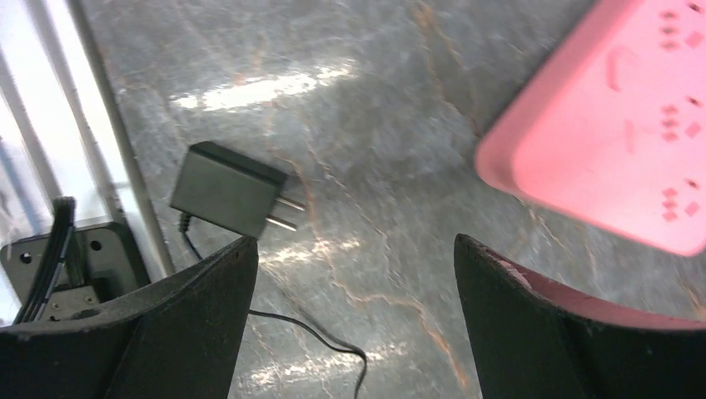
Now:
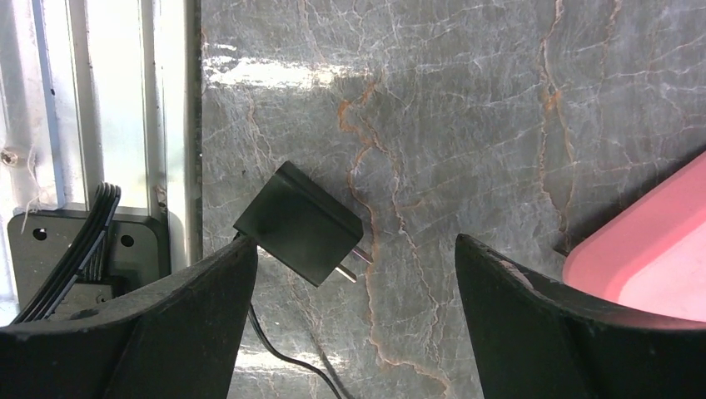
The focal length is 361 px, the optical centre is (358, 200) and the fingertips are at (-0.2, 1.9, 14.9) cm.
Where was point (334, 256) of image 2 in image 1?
[262, 208]
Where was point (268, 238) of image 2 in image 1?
[202, 209]
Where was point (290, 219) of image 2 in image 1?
[213, 186]
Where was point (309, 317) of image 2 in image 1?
[274, 276]
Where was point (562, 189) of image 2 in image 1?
[463, 95]
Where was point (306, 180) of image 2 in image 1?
[226, 152]
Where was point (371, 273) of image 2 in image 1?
[315, 222]
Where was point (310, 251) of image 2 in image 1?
[241, 210]
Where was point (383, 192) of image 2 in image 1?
[299, 146]
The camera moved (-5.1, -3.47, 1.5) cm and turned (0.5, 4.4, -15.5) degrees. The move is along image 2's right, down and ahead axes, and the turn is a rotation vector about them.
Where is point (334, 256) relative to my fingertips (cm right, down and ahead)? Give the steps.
Same point in image 1: (262, 208)
Lens distortion: small
Corrected for the turn = (262, 208) rotated by (-0.5, -4.4, 15.5) degrees = (233, 181)
Disparity in x = 233 - 334 = -101 px
Pixels from centre = 233 - 358 = -125 px
Depth = (focal length * move right - pixels from centre * move ahead) / disparity = (361 * (-5.1) - (-125) * 1.5) / (-101) = (-1841.1 - (-187.5)) / (-101) = -1653.6 / (-101) = 16.4 cm
Right of the camera = (x - centre x) * depth / focal length = (334 - 358) * 16.4 / 361 = -1.1 cm
Down from the camera = (y - centre y) * depth / focal length = (256 - 200) * 16.4 / 361 = 2.5 cm
From the fingertips = (right, down, depth) - fingertips = (-1.1, 2.5, 16.4) - (-0.2, 1.9, 14.9) = (-0.9, 0.6, 1.5) cm
If I closed now, would that point be between the fingertips? maybe
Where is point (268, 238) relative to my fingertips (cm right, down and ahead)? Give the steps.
Same point in image 1: (202, 209)
Lens distortion: small
Corrected for the turn = (202, 209) rotated by (-0.5, -4.4, 15.5) degrees = (171, 165)
Disparity in x = 171 - 268 = -97 px
Pixels from centre = 171 - 358 = -187 px
Depth = (focal length * move right - pixels from centre * move ahead) / disparity = (361 * (-5.1) - (-187) * 1.5) / (-97) = (-1841.1 - (-280.5)) / (-97) = -1560.6 / (-97) = 16.1 cm
Right of the camera = (x - centre x) * depth / focal length = (268 - 358) * 16.1 / 361 = -4.0 cm
Down from the camera = (y - centre y) * depth / focal length = (238 - 200) * 16.1 / 361 = 1.7 cm
From the fingertips = (right, down, depth) - fingertips = (-4.0, 1.7, 16.1) - (-0.2, 1.9, 14.9) = (-3.8, -0.2, 1.2) cm
If I closed now, would that point be between the fingertips? maybe
